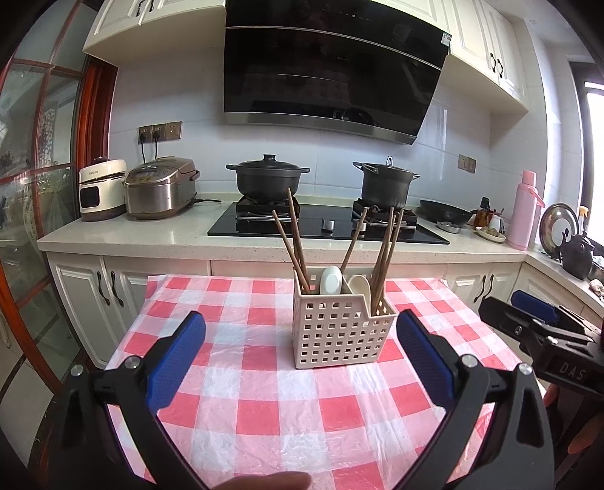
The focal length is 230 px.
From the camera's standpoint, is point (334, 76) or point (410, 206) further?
point (410, 206)

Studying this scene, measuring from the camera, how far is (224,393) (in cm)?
27.8

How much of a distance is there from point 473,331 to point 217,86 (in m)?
1.354

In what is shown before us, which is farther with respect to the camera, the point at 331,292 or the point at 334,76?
the point at 334,76

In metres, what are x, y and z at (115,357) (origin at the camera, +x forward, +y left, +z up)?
(0.280, 0.330, -0.195)

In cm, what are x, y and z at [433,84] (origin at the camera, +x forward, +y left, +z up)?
(72.5, -59.2, 73.4)

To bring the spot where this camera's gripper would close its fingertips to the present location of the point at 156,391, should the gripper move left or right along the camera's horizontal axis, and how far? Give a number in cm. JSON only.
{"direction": "left", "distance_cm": 5.2}

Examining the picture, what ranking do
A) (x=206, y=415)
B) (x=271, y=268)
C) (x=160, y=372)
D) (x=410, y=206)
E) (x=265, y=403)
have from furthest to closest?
(x=410, y=206) → (x=271, y=268) → (x=265, y=403) → (x=206, y=415) → (x=160, y=372)

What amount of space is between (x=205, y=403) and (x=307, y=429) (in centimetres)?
14.5

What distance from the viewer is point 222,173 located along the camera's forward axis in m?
1.051

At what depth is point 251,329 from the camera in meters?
0.421

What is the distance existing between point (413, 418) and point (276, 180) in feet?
2.370

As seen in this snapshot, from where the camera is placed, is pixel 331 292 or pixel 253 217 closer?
pixel 331 292

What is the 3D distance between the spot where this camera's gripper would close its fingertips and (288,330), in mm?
326

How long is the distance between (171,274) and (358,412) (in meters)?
0.568

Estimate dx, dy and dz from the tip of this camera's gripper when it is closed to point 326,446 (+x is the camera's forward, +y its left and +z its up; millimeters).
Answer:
(81, -32, -213)

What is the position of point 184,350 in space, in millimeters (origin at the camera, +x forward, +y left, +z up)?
(88, 52, -46)

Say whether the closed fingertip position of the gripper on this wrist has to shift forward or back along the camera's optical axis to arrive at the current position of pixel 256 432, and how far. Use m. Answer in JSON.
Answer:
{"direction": "forward", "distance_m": 0.095}

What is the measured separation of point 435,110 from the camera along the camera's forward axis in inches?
40.03

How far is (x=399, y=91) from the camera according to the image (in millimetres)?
785

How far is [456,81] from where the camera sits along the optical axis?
888 mm

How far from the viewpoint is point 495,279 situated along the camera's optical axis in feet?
2.515

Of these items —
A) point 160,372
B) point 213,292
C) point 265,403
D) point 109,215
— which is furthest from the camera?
point 109,215

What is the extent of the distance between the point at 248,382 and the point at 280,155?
3.245 feet

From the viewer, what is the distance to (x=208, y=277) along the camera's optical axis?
0.590 meters

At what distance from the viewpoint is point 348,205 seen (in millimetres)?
1135

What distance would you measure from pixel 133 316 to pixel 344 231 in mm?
778
